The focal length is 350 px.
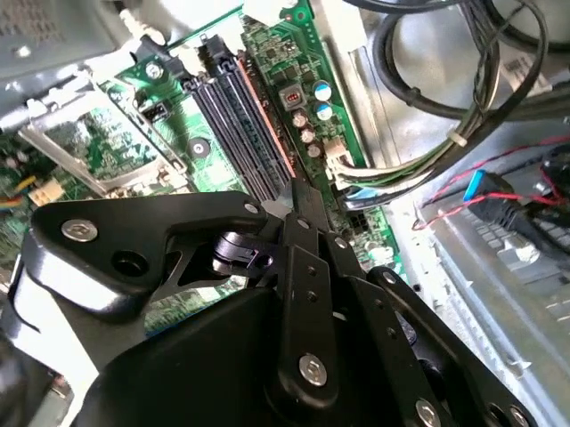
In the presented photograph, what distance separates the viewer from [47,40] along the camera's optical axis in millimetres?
128

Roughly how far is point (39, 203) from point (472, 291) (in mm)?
234

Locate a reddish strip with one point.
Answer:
(268, 124)

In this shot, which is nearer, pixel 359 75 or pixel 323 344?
pixel 323 344

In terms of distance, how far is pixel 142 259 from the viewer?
7.3 centimetres

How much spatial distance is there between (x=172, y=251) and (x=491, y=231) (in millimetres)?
168

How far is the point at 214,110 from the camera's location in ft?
0.584

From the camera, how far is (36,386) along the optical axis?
19.5 cm

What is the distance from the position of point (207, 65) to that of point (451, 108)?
117mm

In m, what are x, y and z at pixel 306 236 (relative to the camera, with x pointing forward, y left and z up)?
(0.118, -0.008, -0.008)

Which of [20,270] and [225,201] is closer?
[20,270]

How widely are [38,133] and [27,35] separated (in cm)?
5.9

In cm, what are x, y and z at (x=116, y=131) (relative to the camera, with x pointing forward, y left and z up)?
(18.8, 9.0, 4.4)

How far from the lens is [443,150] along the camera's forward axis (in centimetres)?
13.8

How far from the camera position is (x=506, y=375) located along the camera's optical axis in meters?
0.157

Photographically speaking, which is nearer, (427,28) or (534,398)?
(534,398)

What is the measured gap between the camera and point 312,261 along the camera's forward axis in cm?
9.6

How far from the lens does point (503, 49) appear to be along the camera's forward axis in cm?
16.4
